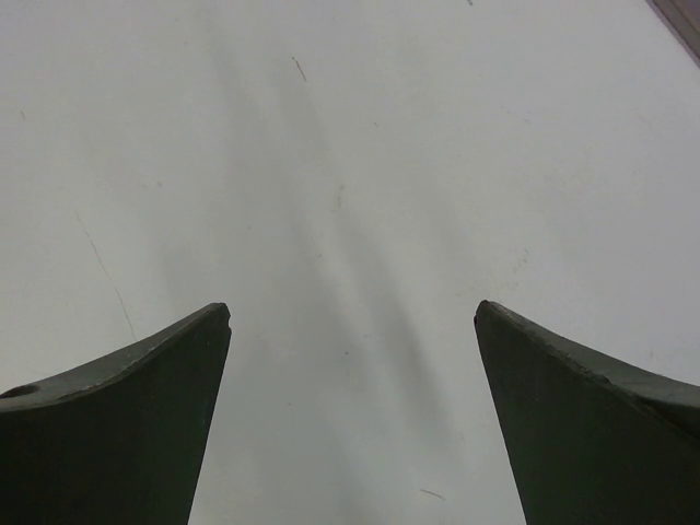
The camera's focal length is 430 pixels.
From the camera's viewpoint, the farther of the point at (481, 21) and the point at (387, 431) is the point at (481, 21).
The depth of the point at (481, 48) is 30.2 cm.
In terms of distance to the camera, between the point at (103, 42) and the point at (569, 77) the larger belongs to the point at (103, 42).
